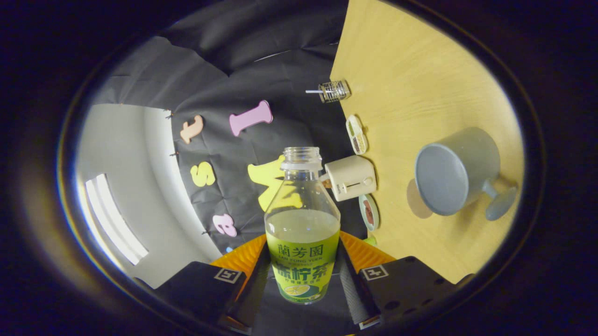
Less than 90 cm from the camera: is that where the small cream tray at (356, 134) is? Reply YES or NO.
YES
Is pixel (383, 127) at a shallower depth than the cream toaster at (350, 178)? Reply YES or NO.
YES
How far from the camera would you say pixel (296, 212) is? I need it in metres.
0.097 m
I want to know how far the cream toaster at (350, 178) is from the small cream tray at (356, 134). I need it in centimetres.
18.1 cm
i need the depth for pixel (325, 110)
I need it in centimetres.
71.8 cm
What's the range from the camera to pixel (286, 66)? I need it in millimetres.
678 mm
